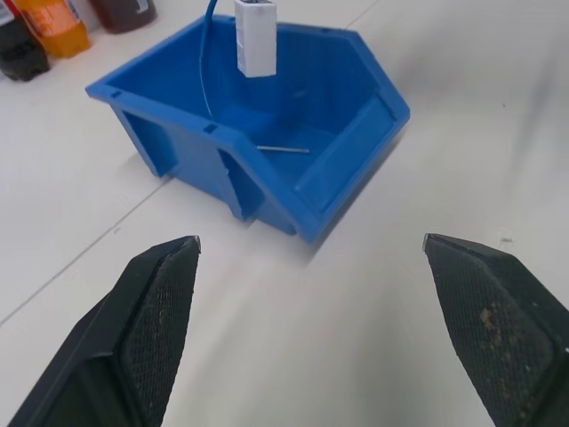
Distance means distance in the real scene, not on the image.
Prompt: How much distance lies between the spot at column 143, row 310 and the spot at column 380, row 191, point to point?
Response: 7.5 inches

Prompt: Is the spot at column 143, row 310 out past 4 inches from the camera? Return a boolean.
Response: false

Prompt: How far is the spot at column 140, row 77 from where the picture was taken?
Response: 9.9 inches

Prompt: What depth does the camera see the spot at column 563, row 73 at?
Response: 10.9 inches

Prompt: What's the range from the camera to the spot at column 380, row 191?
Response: 9.0 inches

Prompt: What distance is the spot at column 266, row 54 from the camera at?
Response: 8.4 inches

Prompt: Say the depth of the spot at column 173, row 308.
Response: 3.1 inches

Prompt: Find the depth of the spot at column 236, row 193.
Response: 8.1 inches

